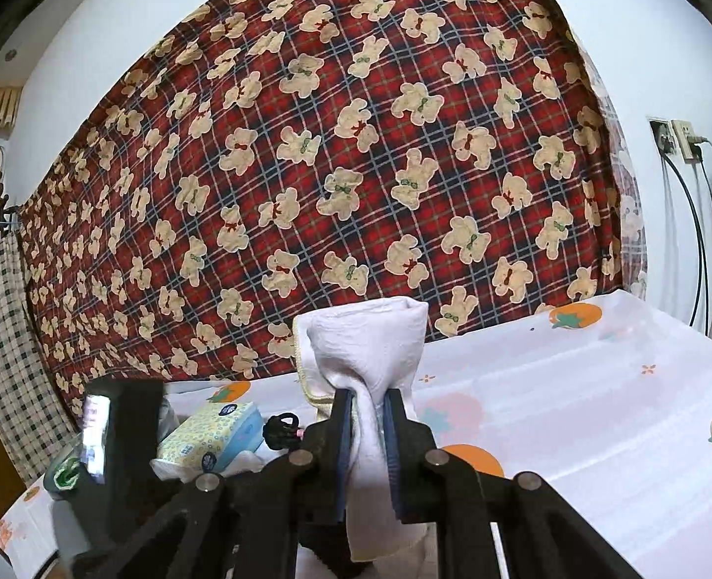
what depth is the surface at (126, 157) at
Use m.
approximately 0.467 m
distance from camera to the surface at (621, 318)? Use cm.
approximately 30.2 cm
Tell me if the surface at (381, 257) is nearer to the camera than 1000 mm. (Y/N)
Y
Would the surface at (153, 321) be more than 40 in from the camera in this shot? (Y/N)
N
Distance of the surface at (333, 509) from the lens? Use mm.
approximately 57 mm
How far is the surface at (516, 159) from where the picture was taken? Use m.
approximately 0.374 m
